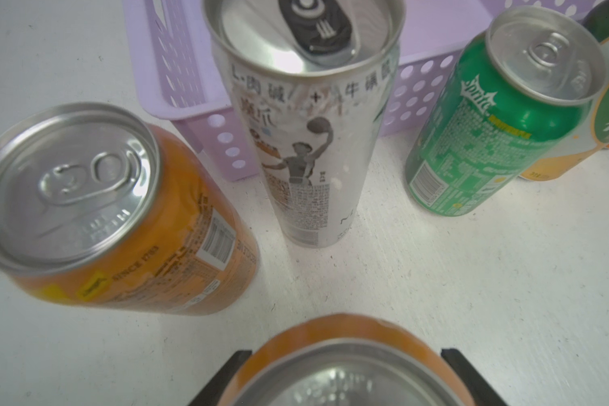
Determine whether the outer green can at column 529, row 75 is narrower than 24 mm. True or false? false
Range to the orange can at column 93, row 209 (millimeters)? 81 mm
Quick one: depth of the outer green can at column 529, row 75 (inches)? 4.7 in
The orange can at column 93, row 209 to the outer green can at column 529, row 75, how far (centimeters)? 17.1 cm
